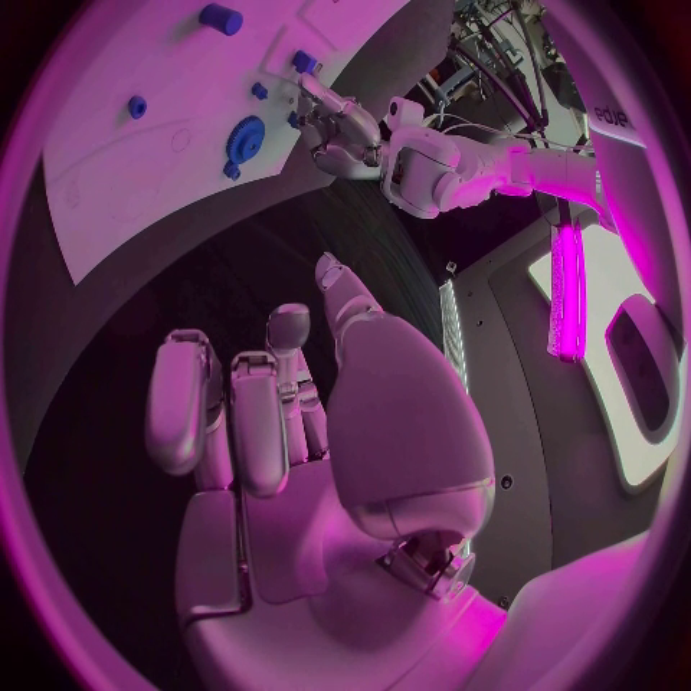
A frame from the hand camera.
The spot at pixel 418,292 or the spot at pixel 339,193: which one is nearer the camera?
The spot at pixel 339,193
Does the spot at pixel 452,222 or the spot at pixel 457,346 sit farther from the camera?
The spot at pixel 452,222
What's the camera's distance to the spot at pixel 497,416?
~1.15 metres
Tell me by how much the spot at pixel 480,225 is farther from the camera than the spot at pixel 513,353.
~0.97 metres
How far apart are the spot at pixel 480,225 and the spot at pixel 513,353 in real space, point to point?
~1.89 metres
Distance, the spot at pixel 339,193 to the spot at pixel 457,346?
~1.73 metres
